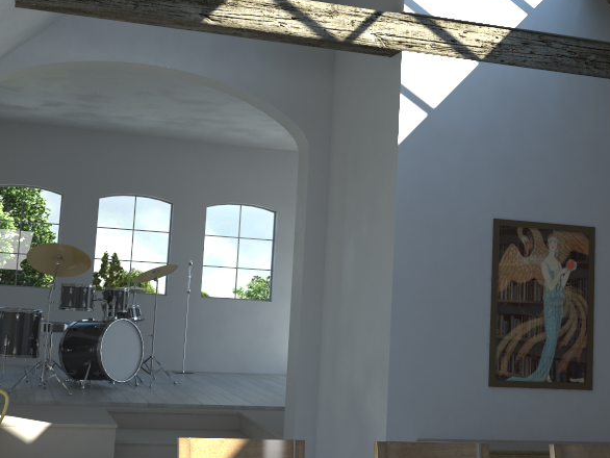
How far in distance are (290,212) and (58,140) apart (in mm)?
3143

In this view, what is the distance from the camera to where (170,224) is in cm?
1182

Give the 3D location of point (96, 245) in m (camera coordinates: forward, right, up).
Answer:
(11.53, -2.63, -0.20)

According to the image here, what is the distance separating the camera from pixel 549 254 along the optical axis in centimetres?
601

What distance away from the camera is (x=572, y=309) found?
603 centimetres

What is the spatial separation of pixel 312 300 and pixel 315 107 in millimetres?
1440

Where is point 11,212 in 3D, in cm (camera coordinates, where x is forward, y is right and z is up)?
(1124, -361, 20)

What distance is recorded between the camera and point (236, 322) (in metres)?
11.9

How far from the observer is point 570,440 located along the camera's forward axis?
5982 millimetres

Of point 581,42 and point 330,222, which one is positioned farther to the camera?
point 330,222

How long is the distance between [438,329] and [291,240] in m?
6.56

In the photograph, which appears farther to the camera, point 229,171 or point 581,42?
point 229,171

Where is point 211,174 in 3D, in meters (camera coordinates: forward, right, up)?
(11.93, -1.21, 0.71)

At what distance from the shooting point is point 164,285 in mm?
11773

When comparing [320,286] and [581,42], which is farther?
[320,286]

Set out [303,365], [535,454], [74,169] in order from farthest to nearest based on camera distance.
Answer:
[74,169], [303,365], [535,454]

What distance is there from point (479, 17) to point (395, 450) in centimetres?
337

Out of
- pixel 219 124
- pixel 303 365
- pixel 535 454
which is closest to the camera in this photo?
pixel 535 454

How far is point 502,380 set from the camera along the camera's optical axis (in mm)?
5855

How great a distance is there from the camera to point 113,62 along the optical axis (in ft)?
21.4

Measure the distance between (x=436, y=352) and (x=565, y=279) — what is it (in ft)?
3.34

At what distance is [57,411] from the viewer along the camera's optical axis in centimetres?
755

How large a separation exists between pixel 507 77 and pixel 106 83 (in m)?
4.27
